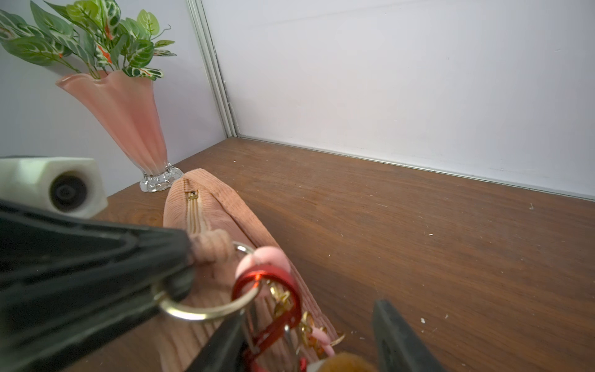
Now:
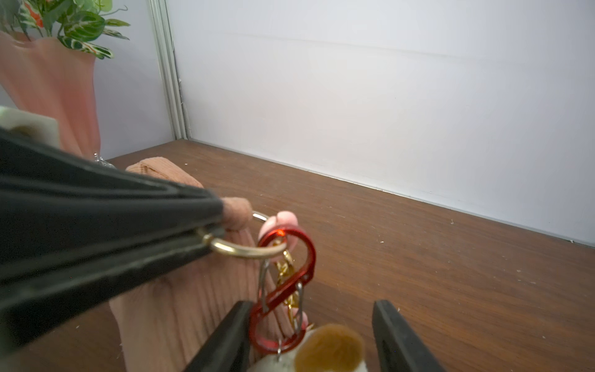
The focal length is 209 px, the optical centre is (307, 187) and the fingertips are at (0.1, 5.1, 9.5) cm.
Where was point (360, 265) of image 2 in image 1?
[402, 262]
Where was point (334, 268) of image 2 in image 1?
[372, 265]
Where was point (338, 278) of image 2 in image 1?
[375, 276]
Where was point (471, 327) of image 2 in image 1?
[550, 350]
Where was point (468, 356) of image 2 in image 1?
out of view
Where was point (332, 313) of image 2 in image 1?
[367, 315]
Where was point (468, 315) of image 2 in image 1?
[546, 333]
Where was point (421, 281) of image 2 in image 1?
[480, 284]
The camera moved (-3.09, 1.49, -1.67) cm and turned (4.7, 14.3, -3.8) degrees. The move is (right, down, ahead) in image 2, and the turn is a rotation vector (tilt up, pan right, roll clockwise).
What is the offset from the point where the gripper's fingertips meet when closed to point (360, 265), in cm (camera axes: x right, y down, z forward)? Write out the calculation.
Match in image 1: (402, 262)
Lens distortion: small
Without the rotation = (402, 262) rotated by (-4.7, -14.3, 3.8) degrees = (341, 280)
Shift in x = 341 - 360 = -19 px
Pixels from centre = 341 - 307 = 34 px
Depth = (focal length * move right - pixels from centre * move ahead) / shift = (209 * (-3.09) - 34 * (-1.67)) / (-19) = (-645.81 - (-56.78)) / (-19) = -589.03 / (-19) = 31.0 cm
Right of the camera ≈ 7.9 cm
Down from the camera ≈ 10.9 cm
Offset = (right, down, depth) - fingertips = (7.9, 10.9, 31.0) - (0.1, 5.1, 9.5) = (7.8, 5.8, 21.5) cm
If I closed now, would that point be between the fingertips? no
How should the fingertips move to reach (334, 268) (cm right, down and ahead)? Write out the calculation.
Match in image 1: (372, 265)
Lens distortion: small
Without the rotation = (372, 265) rotated by (-4.7, -14.3, 3.8) degrees = (313, 284)
Shift in x = 313 - 334 = -21 px
Pixels from centre = 313 - 307 = 6 px
Depth = (focal length * move right - pixels from centre * move ahead) / shift = (209 * (-3.09) - 6 * (-1.67)) / (-21) = (-645.81 - (-10.02)) / (-21) = -635.79 / (-21) = 30.3 cm
Right of the camera ≈ 4.0 cm
Down from the camera ≈ 11.1 cm
Offset = (right, down, depth) - fingertips = (4.0, 11.1, 30.3) - (0.1, 5.1, 9.5) = (3.9, 6.0, 20.8) cm
If I closed now, would that point be between the fingertips? no
